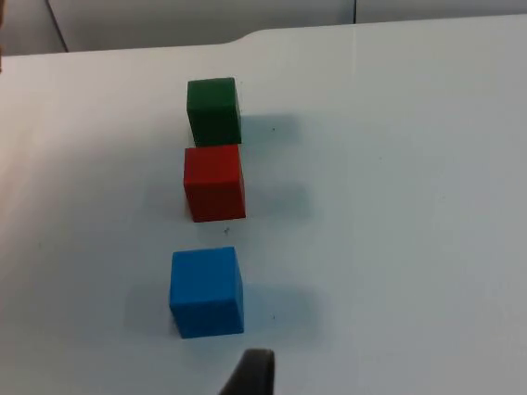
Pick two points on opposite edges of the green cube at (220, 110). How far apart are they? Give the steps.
Real span ≈ 5.1 cm
Edge pixels: (188, 114), (239, 109)
Apparent span = √((239 − 188)² + (114 − 109)²) = 51 px
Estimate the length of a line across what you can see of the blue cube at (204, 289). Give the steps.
Real span ≈ 6.7 cm
Edge pixels: (201, 249), (209, 335)
Apparent span = √((209 − 201)² + (335 − 249)²) = 86 px
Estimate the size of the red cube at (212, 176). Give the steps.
Real span ≈ 6.7 cm
Edge pixels: (210, 147), (216, 220)
Apparent span = √((216 − 210)² + (220 − 147)²) = 73 px
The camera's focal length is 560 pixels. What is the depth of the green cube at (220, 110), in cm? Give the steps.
Depth = focal length × real span ÷ apparent span = 560 × 5.1 ÷ 51 = 56.0 cm
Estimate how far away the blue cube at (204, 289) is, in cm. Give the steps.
Depth = focal length × real span ÷ apparent span = 560 × 6.7 ÷ 86 = 43.6 cm
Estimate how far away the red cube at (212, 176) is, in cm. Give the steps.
Depth = focal length × real span ÷ apparent span = 560 × 6.7 ÷ 73 = 51.4 cm
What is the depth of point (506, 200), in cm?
52.7
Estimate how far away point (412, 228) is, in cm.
51.0
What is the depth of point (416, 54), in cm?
69.9
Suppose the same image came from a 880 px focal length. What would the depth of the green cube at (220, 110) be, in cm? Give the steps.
Depth = focal length × real span ÷ apparent span = 880 × 5.1 ÷ 51 = 88.0 cm
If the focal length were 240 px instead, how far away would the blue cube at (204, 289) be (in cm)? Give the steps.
Depth = focal length × real span ÷ apparent span = 240 × 6.7 ÷ 86 = 18.7 cm
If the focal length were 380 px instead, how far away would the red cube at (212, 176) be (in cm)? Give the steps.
Depth = focal length × real span ÷ apparent span = 380 × 6.7 ÷ 73 = 34.9 cm
